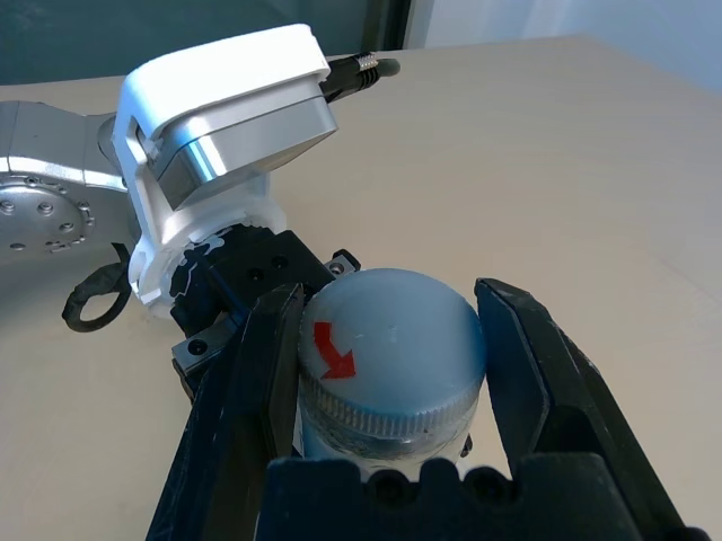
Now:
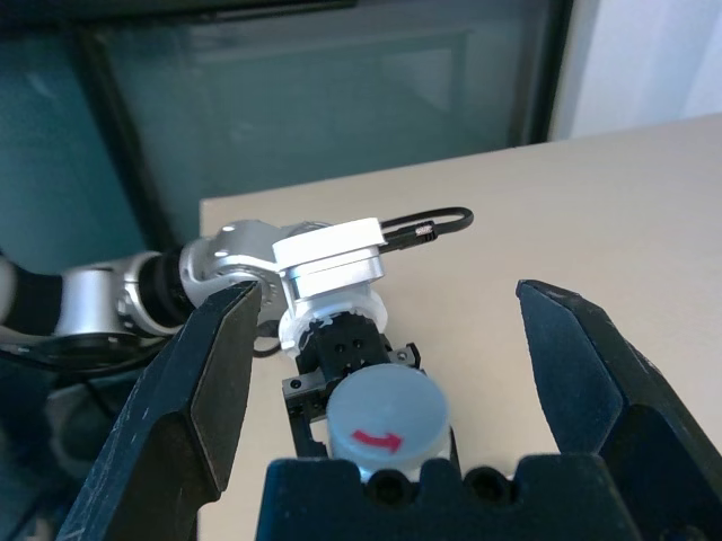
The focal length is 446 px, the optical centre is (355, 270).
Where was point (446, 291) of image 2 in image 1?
[315, 211]
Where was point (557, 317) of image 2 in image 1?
on the gripper
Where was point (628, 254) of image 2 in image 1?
[499, 169]
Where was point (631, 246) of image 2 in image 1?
[500, 161]
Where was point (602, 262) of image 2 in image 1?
[476, 177]
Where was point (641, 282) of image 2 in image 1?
[513, 198]
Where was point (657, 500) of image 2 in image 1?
on the gripper
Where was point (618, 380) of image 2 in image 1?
on the gripper
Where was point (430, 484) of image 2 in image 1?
on the gripper
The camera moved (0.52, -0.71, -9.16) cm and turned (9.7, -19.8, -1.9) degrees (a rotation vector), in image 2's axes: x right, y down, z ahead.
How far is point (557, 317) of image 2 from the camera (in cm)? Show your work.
Same point in image 1: it moves with the camera, so can't triangulate
Estimated depth ≈ 10.2 cm
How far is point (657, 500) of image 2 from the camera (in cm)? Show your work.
Same point in image 1: it moves with the camera, so can't triangulate
Estimated depth ≈ 7.3 cm
